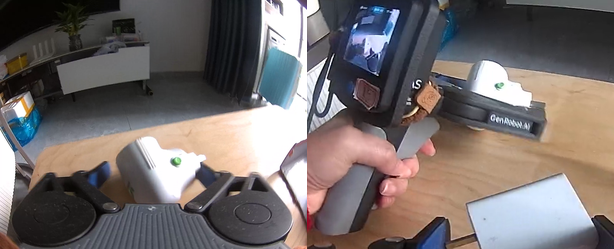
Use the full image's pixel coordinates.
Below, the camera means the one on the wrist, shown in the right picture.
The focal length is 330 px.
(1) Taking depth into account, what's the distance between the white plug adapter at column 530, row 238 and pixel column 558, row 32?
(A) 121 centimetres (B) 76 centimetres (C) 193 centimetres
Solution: (A)
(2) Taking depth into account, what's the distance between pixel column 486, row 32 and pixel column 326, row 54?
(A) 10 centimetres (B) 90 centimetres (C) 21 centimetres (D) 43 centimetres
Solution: (B)
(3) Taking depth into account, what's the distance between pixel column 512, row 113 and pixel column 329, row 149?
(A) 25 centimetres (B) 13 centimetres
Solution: (B)
